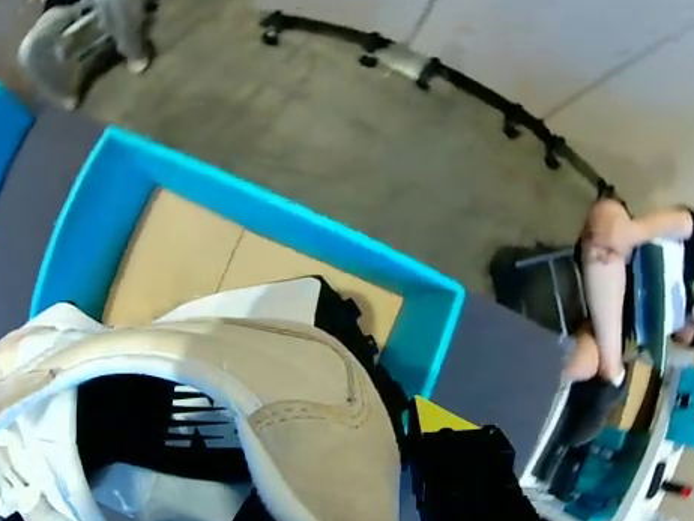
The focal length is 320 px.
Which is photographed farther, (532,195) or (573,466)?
(532,195)

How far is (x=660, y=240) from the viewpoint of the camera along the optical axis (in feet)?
1.676

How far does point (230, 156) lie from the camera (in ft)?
3.760

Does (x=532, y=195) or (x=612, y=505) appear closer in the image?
(x=612, y=505)

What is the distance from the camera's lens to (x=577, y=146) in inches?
53.95

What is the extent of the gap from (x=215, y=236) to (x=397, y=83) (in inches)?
53.31

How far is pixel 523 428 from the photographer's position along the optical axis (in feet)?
1.285

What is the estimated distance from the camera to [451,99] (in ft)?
4.575

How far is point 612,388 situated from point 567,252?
2.759 feet

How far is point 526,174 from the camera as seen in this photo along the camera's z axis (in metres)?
1.410

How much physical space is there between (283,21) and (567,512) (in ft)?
8.429

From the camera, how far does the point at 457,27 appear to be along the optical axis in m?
1.046

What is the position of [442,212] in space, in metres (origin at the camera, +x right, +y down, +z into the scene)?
(0.395, -0.205, 1.275)

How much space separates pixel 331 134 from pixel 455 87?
0.748m

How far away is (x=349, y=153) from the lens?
124.0 cm

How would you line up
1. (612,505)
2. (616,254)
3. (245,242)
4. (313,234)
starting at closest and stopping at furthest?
(313,234) → (245,242) → (616,254) → (612,505)

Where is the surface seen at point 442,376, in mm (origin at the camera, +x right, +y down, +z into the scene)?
(125, 154, 387)
